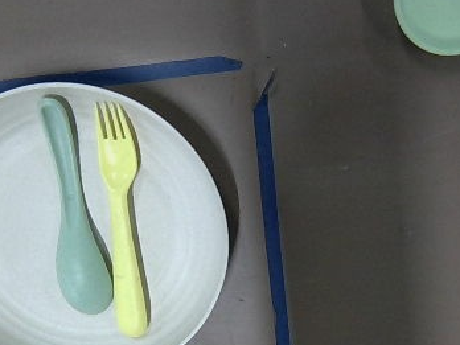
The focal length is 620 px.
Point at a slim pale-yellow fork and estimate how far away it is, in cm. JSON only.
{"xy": [115, 135], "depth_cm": 39.0}
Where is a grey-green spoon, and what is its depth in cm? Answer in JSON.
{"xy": [85, 283], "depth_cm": 42.2}
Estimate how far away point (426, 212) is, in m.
0.418
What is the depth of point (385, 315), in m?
0.442
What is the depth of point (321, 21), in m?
0.380
